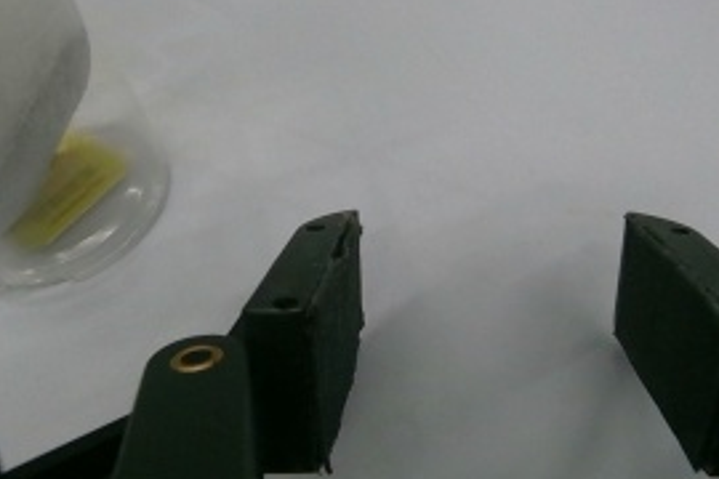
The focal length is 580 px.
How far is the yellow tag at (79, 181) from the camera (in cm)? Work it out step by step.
True size ≈ 2.9 cm
Edge pixels: (42, 247), (100, 145)
Size in the image = √((100 − 42)² + (247 − 145)²) = 117 px
Distance from the camera = focal length × true size / size in the image = 580 × 2.9 / 117 = 14.4 cm
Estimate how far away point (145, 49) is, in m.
0.165
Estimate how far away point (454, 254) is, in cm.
12.6
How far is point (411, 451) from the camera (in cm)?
10.4
